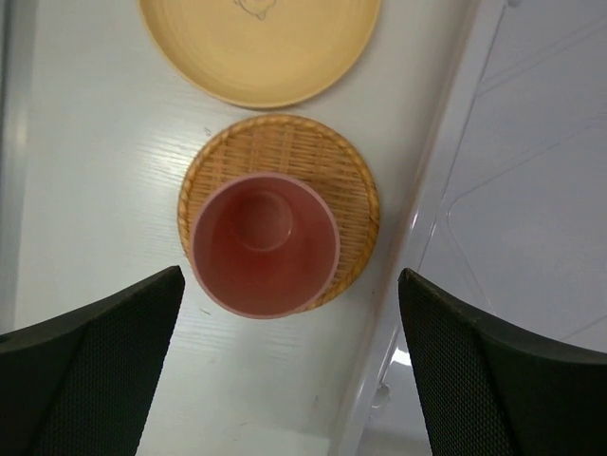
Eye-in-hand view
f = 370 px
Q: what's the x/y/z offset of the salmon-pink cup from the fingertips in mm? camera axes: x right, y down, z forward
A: (-31, -7, 198)
